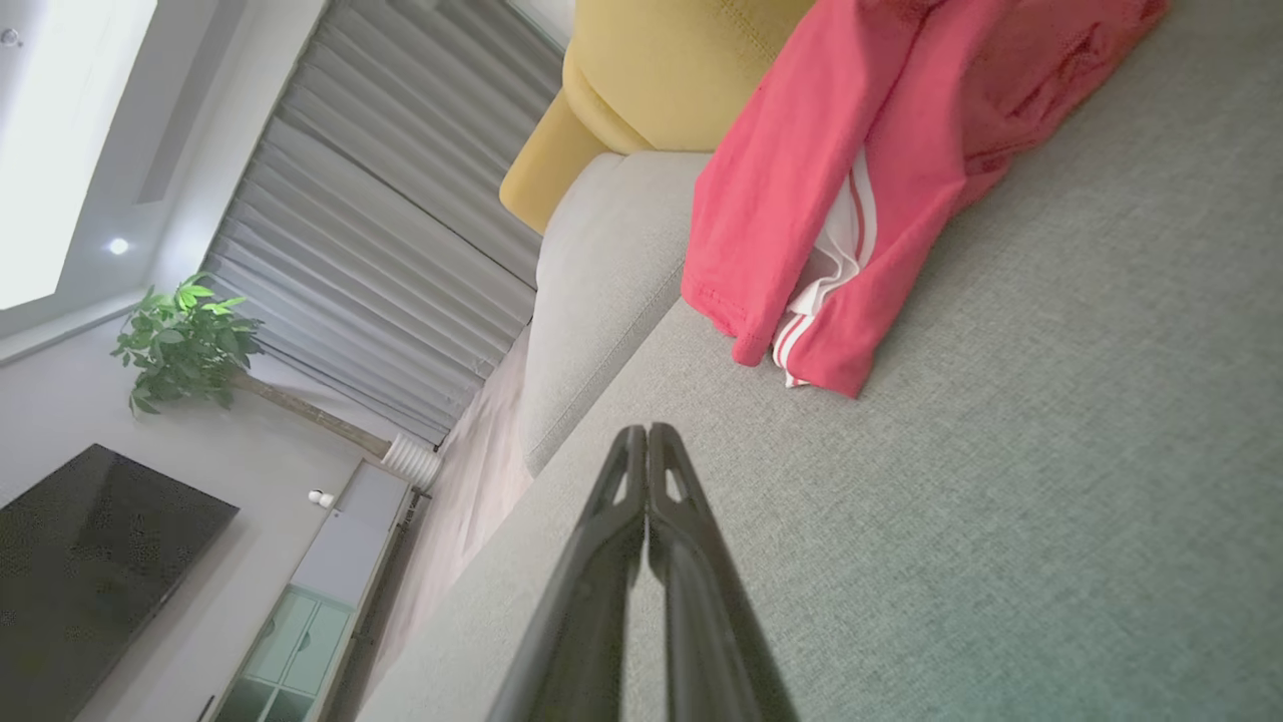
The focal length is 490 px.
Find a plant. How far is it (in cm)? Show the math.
Location: (181, 342)
Edges: (179, 284), (190, 399)
Size in the image = √((190 − 179)² + (399 − 284)²) = 116 px
Actual size ≈ 69.9 cm
Distance = focal length × actual size ÷ size in the image = 490 × 69.9 ÷ 116 = 295.3 cm
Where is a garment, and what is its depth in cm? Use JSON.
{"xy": [852, 170], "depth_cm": 21.1}
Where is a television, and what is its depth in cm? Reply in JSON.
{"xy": [91, 562], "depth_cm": 195.7}
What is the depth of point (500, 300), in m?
3.88
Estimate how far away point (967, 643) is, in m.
0.14
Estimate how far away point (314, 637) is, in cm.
213.3
